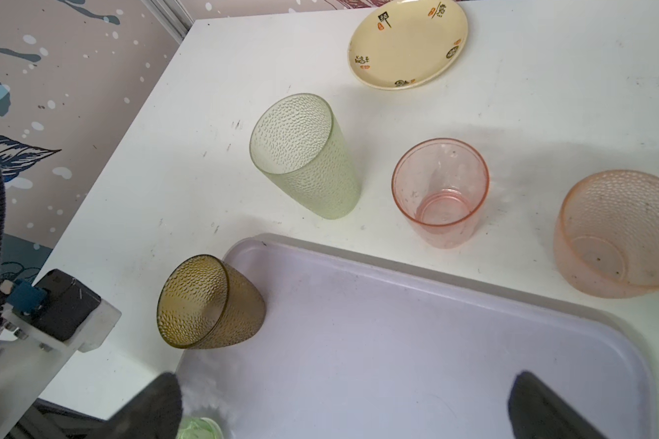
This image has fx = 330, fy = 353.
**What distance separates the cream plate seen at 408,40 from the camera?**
~43.9 cm

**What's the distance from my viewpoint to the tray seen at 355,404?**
~28.3 cm

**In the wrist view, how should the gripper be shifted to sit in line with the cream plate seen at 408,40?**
right 8.0 cm, then up 6.7 cm

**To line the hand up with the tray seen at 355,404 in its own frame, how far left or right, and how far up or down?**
right 0.8 cm, then down 18.3 cm

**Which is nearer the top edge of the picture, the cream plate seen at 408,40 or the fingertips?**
the cream plate seen at 408,40

